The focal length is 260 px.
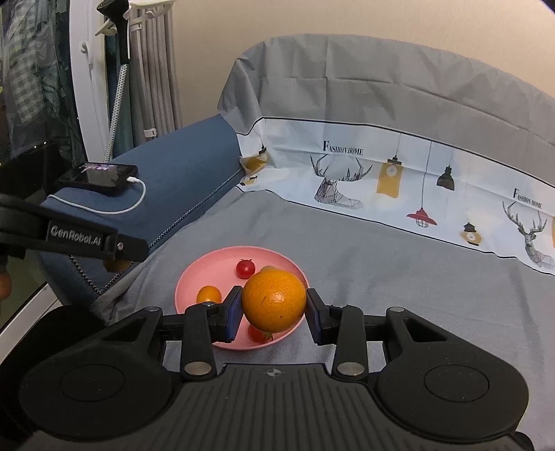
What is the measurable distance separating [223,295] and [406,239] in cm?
38.1

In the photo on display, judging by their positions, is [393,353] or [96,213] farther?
[96,213]

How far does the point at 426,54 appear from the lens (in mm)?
479

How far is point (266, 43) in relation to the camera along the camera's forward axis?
613 mm

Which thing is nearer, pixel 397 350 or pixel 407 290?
pixel 397 350

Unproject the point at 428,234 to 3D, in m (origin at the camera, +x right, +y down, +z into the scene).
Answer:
(0.341, 0.005, 0.505)

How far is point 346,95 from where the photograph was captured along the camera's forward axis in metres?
0.593

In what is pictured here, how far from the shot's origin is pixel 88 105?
31.31 inches

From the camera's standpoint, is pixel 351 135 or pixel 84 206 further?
pixel 351 135

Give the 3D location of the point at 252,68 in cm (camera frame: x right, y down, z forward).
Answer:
(-6.7, -48.1, 65.0)

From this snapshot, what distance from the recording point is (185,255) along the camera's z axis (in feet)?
1.430

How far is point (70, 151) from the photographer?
1.409 metres

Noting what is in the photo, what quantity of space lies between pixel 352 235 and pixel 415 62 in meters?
0.498

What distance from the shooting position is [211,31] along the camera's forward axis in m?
0.772

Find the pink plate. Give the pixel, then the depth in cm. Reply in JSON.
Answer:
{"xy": [212, 271], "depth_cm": 41.3}

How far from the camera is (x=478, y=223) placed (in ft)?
1.679

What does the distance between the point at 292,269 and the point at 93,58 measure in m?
1.128

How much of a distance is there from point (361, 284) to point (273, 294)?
1.053ft
